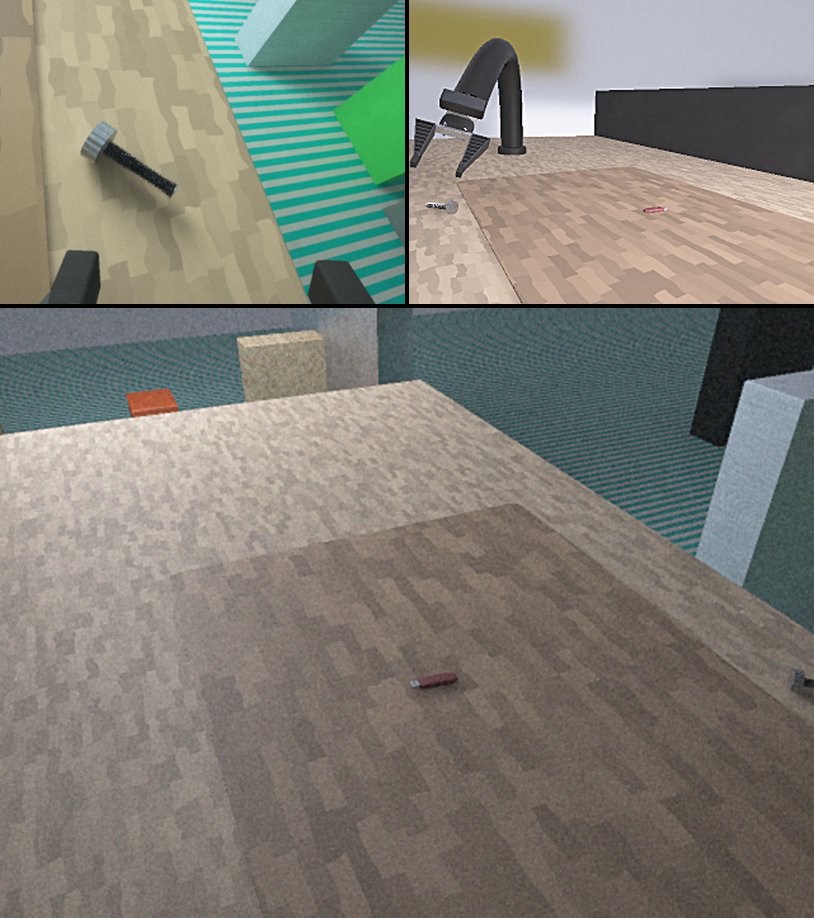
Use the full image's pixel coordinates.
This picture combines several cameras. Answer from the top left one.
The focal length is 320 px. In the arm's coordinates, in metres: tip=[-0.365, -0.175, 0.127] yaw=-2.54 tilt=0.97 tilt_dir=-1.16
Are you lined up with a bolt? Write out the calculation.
Bolt: pixel (105, 146)
Where the gripper would land if lowered vertically: (155, 290)
Gap right in the image ≈ -0.030 m
Gap up in the image ≈ 0.056 m
Image right, in the arm's axes = (cos(yaw), sin(yaw)) = (cos(-2.54), sin(-2.54)) = (-0.824, -0.566)
Image up, in the arm's axes = (-sin(yaw), cos(yaw)) = (0.566, -0.824)
Move = gap right · image right + gap up · image up = -0.030 · (-0.824, -0.566) + 0.056 · (0.566, -0.824) = (0.056, -0.029) m
Goal = tip + move = (-0.365, -0.175) + (0.056, -0.029) = (-0.309, -0.204) m
Length of the move = √(0.056² + (-0.029)²) = 0.063 m
Lined up (within 0.02 m)? 0.063 ≥ 0.02, so no
